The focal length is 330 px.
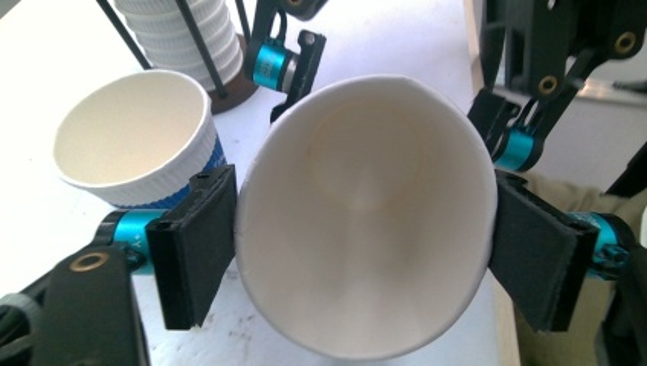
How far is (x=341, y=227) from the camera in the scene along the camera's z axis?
0.13 metres

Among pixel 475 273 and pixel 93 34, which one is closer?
pixel 475 273

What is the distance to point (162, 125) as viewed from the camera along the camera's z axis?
0.20 metres

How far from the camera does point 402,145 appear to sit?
12.6cm

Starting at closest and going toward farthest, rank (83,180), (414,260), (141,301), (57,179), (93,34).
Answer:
(414,260) < (83,180) < (141,301) < (57,179) < (93,34)

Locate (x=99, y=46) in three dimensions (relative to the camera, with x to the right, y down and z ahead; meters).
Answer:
(-0.244, -0.149, 0.358)

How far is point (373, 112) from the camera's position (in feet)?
0.40

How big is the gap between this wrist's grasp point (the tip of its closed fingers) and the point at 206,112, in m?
0.10

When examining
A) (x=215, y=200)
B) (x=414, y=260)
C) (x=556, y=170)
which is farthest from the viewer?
(x=556, y=170)

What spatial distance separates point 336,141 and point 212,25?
181 millimetres

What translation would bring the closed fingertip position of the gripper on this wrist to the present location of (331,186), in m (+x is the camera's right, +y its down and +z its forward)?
(-0.006, -0.006, 0.024)

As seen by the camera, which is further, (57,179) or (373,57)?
(373,57)

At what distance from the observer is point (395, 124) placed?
0.12 meters

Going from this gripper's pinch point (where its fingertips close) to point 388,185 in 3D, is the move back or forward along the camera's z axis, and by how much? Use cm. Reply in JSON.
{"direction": "forward", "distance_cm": 2.1}

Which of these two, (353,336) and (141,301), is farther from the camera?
(141,301)

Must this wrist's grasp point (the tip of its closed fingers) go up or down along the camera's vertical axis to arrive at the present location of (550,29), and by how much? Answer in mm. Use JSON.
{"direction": "up", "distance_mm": 53}

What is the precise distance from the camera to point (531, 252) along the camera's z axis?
0.07 m

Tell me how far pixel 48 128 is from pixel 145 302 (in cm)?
20.5

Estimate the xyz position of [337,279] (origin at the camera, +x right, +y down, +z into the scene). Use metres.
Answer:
(0.005, 0.031, 0.107)

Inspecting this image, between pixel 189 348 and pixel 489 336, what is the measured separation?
174 millimetres

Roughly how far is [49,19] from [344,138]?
0.46m

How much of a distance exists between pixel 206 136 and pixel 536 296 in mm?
154

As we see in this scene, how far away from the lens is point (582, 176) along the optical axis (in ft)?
2.94

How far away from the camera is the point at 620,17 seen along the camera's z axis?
9.4 centimetres

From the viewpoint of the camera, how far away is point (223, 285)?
0.696ft

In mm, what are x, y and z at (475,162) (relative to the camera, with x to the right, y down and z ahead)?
(38, -5, 84)

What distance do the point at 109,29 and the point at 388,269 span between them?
427 mm
